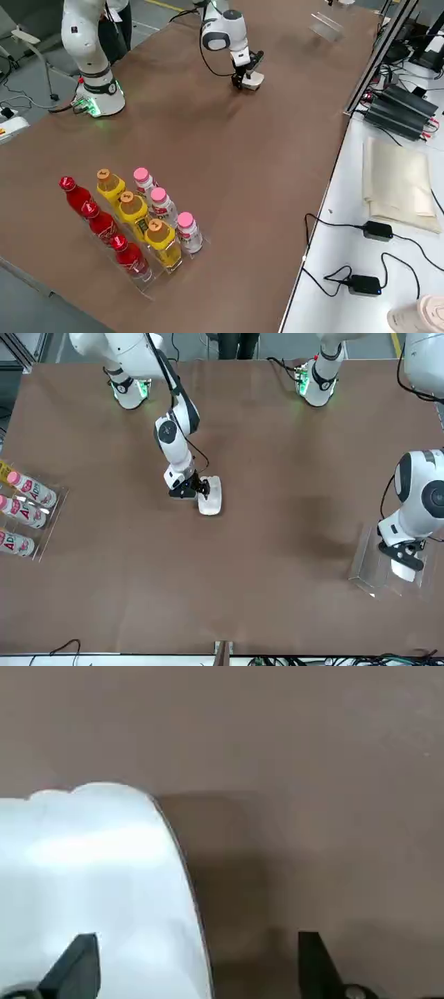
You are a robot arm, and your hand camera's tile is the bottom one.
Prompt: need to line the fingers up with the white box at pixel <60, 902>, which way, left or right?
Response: The answer is left.

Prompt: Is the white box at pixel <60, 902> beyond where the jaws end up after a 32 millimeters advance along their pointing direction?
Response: No

